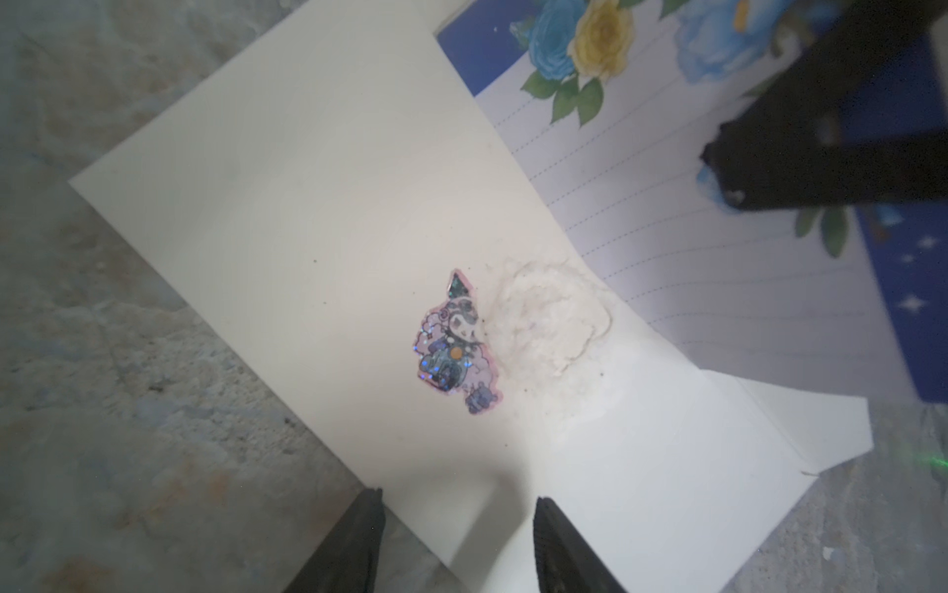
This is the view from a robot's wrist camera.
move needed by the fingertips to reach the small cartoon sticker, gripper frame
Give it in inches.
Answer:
0.0 inches right, 1.3 inches up, 1.2 inches forward.
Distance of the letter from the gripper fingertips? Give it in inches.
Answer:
3.7 inches.
